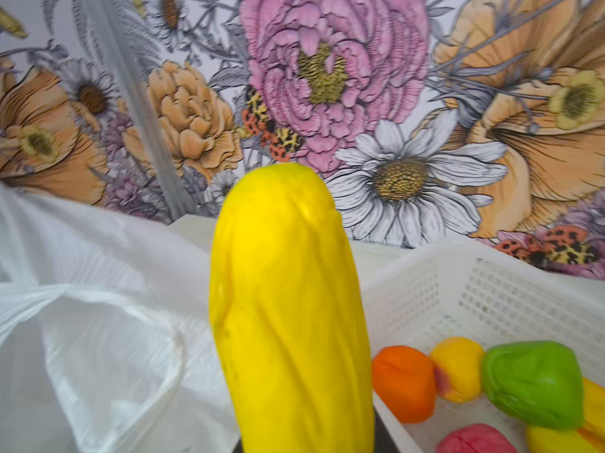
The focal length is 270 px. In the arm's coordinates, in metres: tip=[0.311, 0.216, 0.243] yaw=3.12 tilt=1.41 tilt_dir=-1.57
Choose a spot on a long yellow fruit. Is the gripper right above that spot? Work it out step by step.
Long yellow fruit: at (284, 398)
Going straight down, the gripper lands at: (312, 411)
Offset right in the picture ≈ -0.002 m
Offset up in the picture ≈ -0.015 m, after correcting for the viewing angle (in raw pixels, the point is above the landing spot)
Picture right, in the arm's axes = (cos(yaw), sin(yaw)) = (cos(3.12), sin(3.12)) = (-1.000, 0.022)
Picture up, in the arm's axes = (-sin(yaw), cos(yaw)) = (-0.022, -1.000)
Move = offset right × picture right + offset up × picture up = -0.002 × (-1.000, 0.022) + (-0.015) × (-0.022, -1.000) = (0.002, 0.015) m
Goal = tip + move = (0.311, 0.216) + (0.002, 0.015) = (0.313, 0.231) m
Distance to move = √(0.002² + 0.015²) = 0.015 m
Lined up (within 0.02 m)? 0.015 < 0.02, so yes
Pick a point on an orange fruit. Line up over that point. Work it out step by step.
Orange fruit: at (402, 368)
Going straight down, the gripper lands at: (312, 411)
Offset right in the picture ≈ 0.076 m
Offset up in the picture ≈ 0.119 m
Picture right, in the arm's axes = (cos(yaw), sin(yaw)) = (cos(3.12), sin(3.12)) = (-1.000, 0.022)
Picture up, in the arm's axes = (-sin(yaw), cos(yaw)) = (-0.022, -1.000)
Move = offset right × picture right + offset up × picture up = 0.076 × (-1.000, 0.022) + 0.119 × (-0.022, -1.000) = (-0.079, -0.117) m
Goal = tip + move = (0.311, 0.216) + (-0.079, -0.117) = (0.232, 0.099) m
Distance to move = √((-0.079)² + (-0.117)²) = 0.141 m
Lined up before the move (within 0.02 m)? 0.141 ≥ 0.02, so no
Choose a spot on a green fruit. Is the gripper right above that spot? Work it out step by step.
Green fruit: at (531, 373)
Going straight down, the gripper lands at: (312, 411)
Offset right in the picture ≈ 0.174 m
Offset up in the picture ≈ 0.085 m
Picture right, in the arm's axes = (cos(yaw), sin(yaw)) = (cos(3.12), sin(3.12)) = (-1.000, 0.022)
Picture up, in the arm's axes = (-sin(yaw), cos(yaw)) = (-0.022, -1.000)
Move = offset right × picture right + offset up × picture up = 0.174 × (-1.000, 0.022) + 0.085 × (-0.022, -1.000) = (-0.176, -0.081) m
Goal = tip + move = (0.311, 0.216) + (-0.176, -0.081) = (0.135, 0.135) m
Distance to move = √((-0.176)² + (-0.081)²) = 0.194 m
Lined up (within 0.02 m)? 0.194 ≥ 0.02, so no
